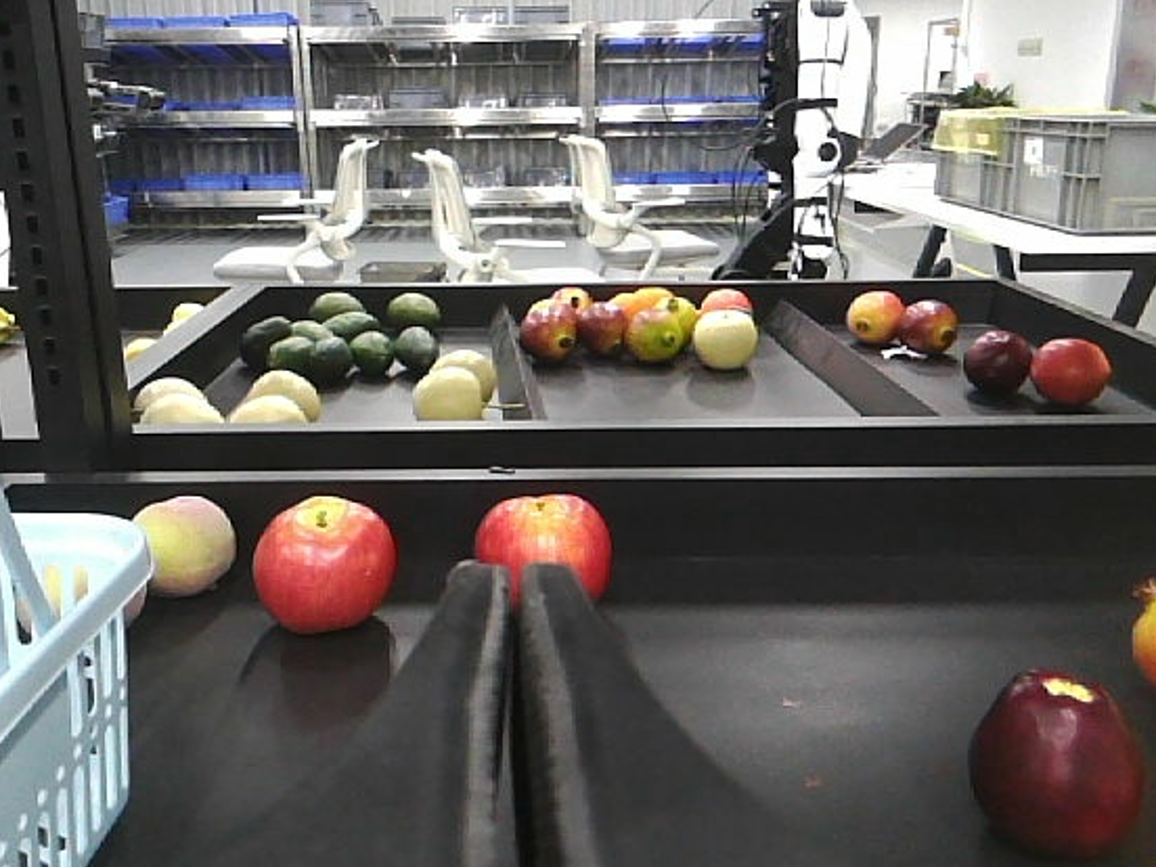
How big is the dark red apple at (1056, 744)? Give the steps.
True size ≈ 8.5 cm
Edge pixels: (1056, 673), (1056, 855)
Apparent size = 855 − 673 = 182 px
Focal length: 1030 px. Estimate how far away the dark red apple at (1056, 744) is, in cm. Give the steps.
Depth = focal length × true size / apparent size = 1030 × 8.5 / 182 = 48.1 cm
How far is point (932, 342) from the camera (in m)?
1.427
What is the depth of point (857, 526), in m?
0.848
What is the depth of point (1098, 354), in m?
1.173
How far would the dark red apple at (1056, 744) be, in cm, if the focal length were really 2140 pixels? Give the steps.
Depth = focal length × true size / apparent size = 2140 × 8.5 / 182 = 99.9 cm
